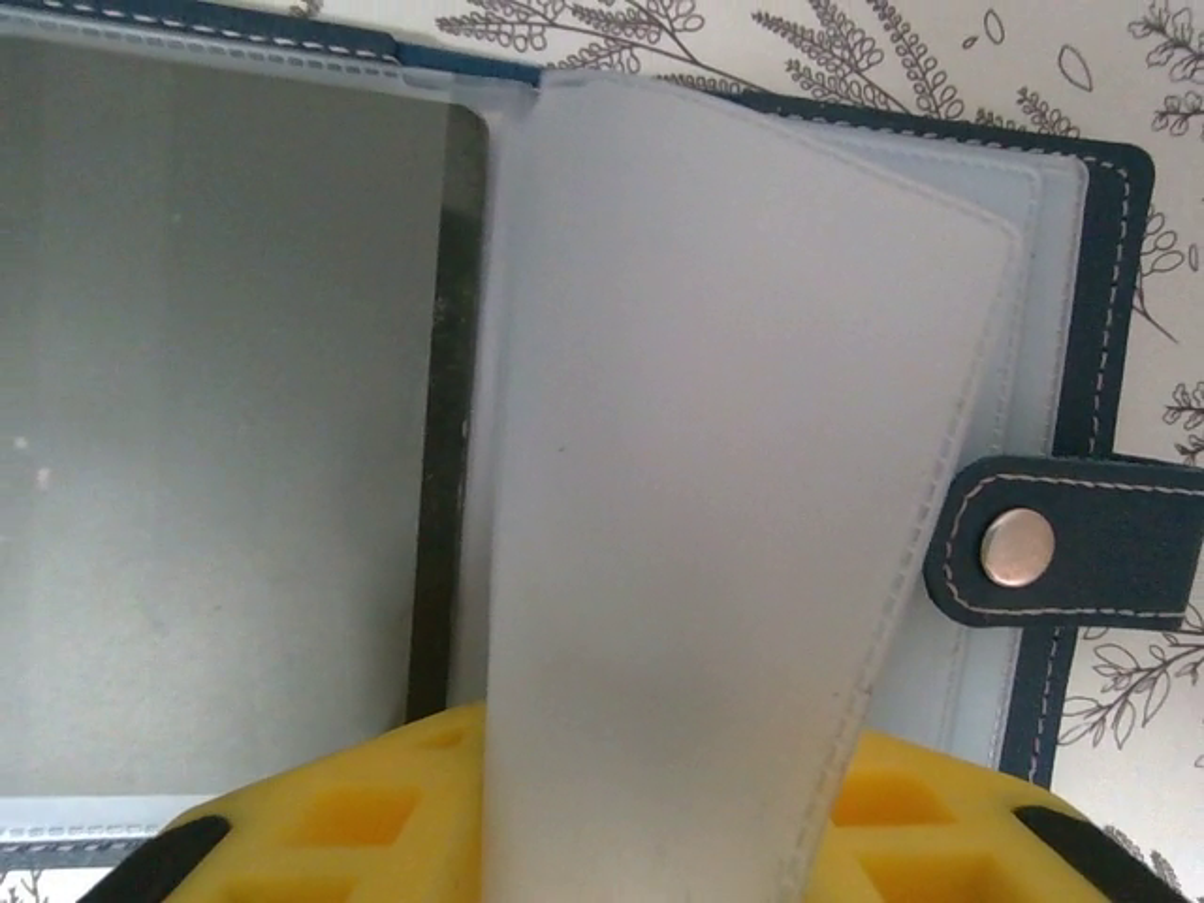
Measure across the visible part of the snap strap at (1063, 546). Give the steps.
Actual size ≈ 2.0 cm
Endpoints: (1062, 623), (1065, 460)
Size in pixels = √((1065 - 1062)² + (623 - 460)²) = 163 px
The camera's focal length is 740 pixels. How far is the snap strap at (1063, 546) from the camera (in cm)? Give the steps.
Distance from the camera = focal length × actual size / size in pixels = 740 × 2.0 / 163 = 9.1 cm
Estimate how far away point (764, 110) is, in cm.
9.8
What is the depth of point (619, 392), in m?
0.064
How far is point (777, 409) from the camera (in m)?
0.061
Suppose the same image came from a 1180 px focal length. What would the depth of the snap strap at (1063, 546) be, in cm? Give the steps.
Distance from the camera = focal length × actual size / size in pixels = 1180 × 2.0 / 163 = 14.5 cm
